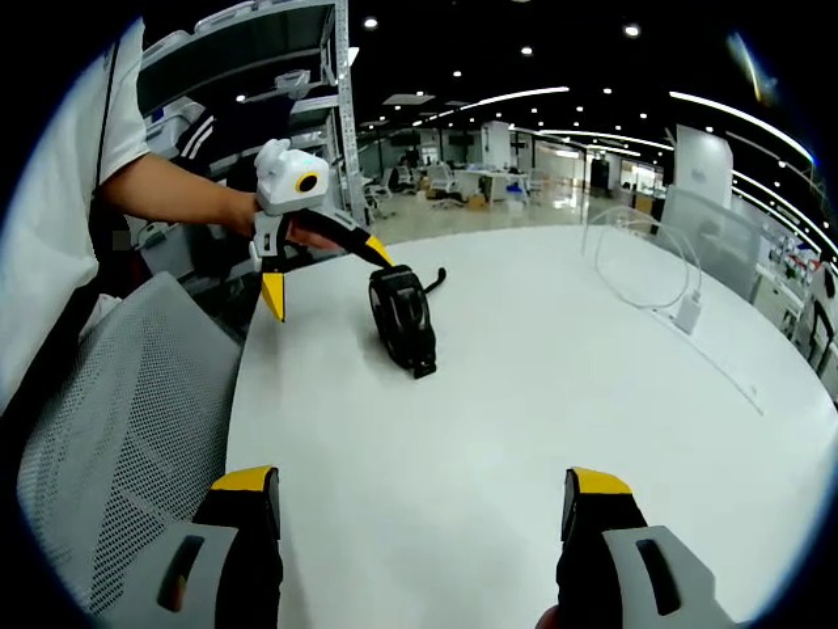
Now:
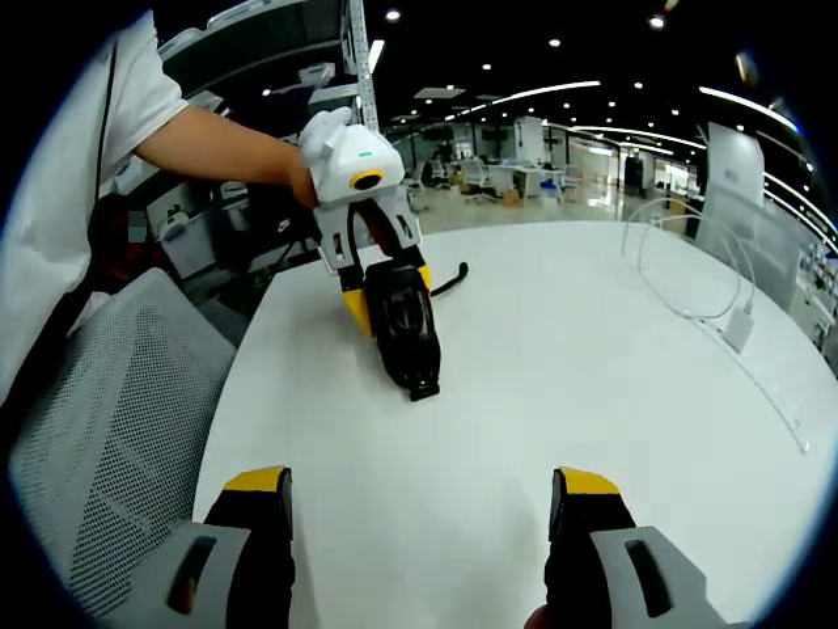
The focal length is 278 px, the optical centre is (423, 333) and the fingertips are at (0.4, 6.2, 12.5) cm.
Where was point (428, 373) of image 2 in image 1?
[426, 355]
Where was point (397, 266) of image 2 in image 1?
[397, 272]
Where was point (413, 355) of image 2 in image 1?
[413, 343]
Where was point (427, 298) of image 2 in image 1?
[424, 296]
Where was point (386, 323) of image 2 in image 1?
[393, 315]
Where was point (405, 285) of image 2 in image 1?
[407, 285]
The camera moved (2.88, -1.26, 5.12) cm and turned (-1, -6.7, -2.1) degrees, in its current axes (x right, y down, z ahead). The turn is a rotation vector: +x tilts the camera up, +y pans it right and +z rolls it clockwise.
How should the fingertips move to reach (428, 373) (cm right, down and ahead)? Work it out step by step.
Match in image 1: (426, 355)
Lens distortion: small
Corrected for the turn = (426, 355) rotated by (1, 6.7, 2.1) degrees = (458, 351)
Shift in x = 458 - 428 = 30 px
Pixels from centre = 458 - 423 = 35 px
Depth = (focal length × move right - pixels from centre × move ahead) / shift = (278 × 2.88 - 35 × 5.12) / 30 = (800.64 - 179.2) / 30 = 621.44 / 30 = 20.7 cm
Right of the camera = (x - centre x) × depth / focal length = (428 - 423) × 20.7 / 278 = 0.4 cm
Down from the camera = (y - centre y) × depth / focal length = (373 - 333) × 20.7 / 278 = 3.0 cm
From the fingertips = (right, down, depth) - fingertips = (0.4, 3.0, 20.7) - (0.4, 6.2, 12.5) = (0.0, -3.2, 8.2) cm
Between the fingers? no
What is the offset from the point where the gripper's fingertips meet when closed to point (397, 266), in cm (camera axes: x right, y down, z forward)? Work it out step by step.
Match in image 1: (397, 272)
Lens distortion: small
Corrected for the turn = (397, 272) rotated by (1, 6.7, 2.1) degrees = (432, 267)
Shift in x = 432 - 397 = 35 px
Pixels from centre = 432 - 423 = 9 px
Depth = (focal length × move right - pixels from centre × move ahead) / shift = (278 × 2.88 - 9 × 5.12) / 35 = (800.64 - 46.08) / 35 = 754.56 / 35 = 21.6 cm
Right of the camera = (x - centre x) × depth / focal length = (397 - 423) × 21.6 / 278 = -2.0 cm
Down from the camera = (y - centre y) × depth / focal length = (266 - 333) × 21.6 / 278 = -5.2 cm
From the fingertips = (right, down, depth) - fingertips = (-2.0, -5.2, 21.6) - (0.4, 6.2, 12.5) = (-2.4, -11.4, 9.1) cm
Between the fingers? no
